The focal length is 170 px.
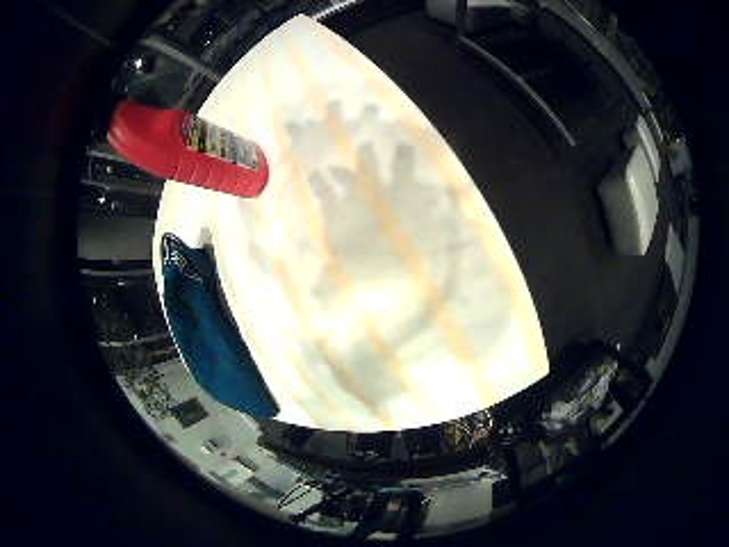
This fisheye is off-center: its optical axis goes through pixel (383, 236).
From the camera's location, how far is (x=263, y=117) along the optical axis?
0.196 metres

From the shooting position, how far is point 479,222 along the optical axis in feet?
0.431

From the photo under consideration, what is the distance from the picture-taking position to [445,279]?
5.29 inches

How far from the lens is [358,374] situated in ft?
0.474

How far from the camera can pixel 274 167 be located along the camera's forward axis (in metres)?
0.180

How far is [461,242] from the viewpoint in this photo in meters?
0.133

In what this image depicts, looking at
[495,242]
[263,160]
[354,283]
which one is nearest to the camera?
[495,242]

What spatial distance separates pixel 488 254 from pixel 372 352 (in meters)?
0.140

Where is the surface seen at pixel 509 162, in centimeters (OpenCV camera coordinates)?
(59.8, -31.3, 69.5)

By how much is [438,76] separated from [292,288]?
122.1 centimetres

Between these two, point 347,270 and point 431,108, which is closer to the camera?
point 347,270

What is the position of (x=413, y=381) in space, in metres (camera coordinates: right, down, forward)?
(0.027, 0.154, 0.133)

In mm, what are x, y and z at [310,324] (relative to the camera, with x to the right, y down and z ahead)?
(-81, 104, 158)

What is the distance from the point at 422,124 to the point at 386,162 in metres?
0.052

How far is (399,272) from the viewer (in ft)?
0.468

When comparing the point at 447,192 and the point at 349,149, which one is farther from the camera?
the point at 349,149

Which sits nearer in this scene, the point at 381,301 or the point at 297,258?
the point at 381,301

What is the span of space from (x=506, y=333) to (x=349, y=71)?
0.338m

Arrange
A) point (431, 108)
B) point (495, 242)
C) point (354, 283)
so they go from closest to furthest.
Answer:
point (495, 242) → point (354, 283) → point (431, 108)

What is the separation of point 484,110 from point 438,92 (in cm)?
27.2

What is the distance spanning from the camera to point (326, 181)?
0.531 feet

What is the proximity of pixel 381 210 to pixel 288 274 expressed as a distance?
0.123 meters

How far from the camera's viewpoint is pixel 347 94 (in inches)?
6.50
